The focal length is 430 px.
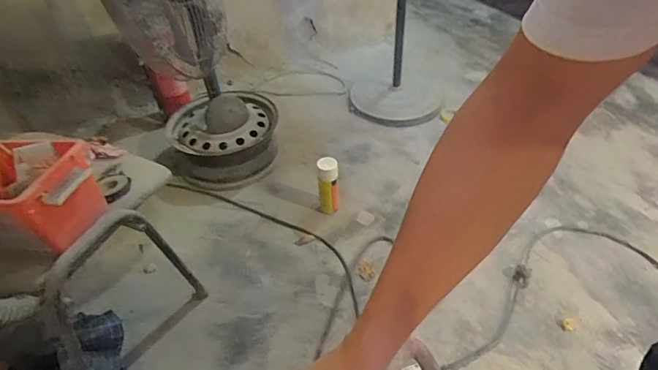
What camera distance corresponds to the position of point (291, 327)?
3.758 feet

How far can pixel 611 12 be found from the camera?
10.13 inches

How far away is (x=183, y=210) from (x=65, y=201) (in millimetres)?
765

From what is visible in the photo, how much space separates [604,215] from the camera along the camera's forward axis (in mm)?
1352

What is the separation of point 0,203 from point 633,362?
1.393 metres

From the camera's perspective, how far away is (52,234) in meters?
0.772

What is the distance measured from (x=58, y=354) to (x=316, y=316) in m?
0.600

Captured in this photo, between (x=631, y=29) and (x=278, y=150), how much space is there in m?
1.420

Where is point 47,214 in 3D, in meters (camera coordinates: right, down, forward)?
(-0.477, 0.050, 0.731)

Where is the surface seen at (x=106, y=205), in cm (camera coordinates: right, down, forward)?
(-45.2, 4.2, 87.6)

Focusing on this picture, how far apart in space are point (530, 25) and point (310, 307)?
1.027 metres

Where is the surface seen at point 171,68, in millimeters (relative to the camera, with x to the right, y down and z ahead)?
(-547, -405, 1498)

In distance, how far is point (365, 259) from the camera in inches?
51.92

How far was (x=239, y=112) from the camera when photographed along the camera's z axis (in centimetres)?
161.2

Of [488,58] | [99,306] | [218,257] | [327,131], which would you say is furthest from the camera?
[488,58]

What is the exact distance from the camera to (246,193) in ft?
5.040

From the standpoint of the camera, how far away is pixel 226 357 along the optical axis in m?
1.092

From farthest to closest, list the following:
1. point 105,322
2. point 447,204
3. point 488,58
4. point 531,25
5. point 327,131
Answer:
point 488,58 → point 327,131 → point 105,322 → point 447,204 → point 531,25

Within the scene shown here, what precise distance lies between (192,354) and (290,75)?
1.477m

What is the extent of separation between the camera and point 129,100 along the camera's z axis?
6.229 ft

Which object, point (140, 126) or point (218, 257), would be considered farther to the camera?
point (140, 126)

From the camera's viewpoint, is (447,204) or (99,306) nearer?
(447,204)

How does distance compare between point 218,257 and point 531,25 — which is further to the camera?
point 218,257
